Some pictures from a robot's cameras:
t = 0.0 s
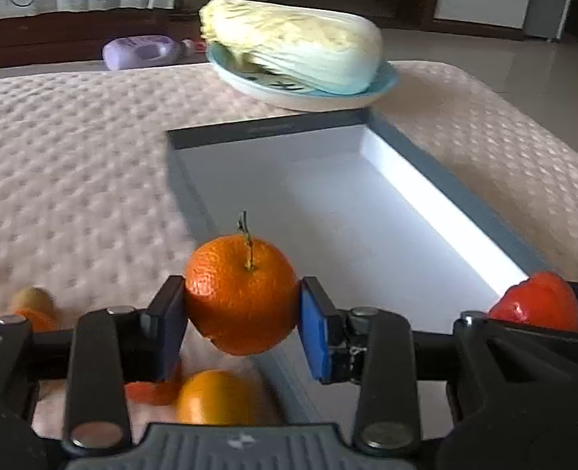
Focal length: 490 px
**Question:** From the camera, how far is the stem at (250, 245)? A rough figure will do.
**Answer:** About 151 mm

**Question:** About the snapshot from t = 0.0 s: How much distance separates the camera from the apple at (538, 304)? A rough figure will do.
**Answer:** About 138 mm

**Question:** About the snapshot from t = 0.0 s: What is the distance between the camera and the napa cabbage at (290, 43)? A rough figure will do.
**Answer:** About 460 mm

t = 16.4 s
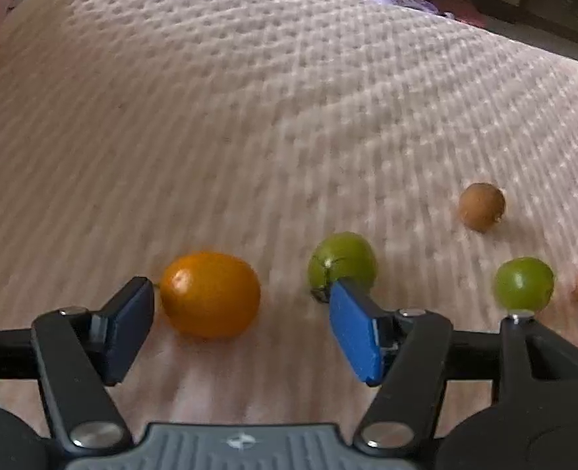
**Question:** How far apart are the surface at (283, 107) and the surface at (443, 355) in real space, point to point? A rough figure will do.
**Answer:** About 217 mm

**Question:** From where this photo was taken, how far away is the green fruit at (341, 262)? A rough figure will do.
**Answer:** About 184 mm

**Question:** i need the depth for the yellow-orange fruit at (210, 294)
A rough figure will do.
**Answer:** About 163 mm

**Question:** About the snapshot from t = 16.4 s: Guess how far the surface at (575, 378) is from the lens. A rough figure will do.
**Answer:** About 76 mm

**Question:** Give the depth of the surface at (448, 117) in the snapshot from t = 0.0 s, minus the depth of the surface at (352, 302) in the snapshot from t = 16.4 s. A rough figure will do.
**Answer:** 378 mm

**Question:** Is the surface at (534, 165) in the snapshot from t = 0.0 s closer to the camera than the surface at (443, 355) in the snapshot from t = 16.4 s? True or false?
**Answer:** False

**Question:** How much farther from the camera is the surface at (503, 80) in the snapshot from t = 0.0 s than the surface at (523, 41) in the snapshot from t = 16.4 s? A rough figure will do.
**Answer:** 329 mm

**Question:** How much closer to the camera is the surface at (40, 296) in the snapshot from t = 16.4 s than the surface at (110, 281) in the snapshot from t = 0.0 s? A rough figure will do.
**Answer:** 103 mm

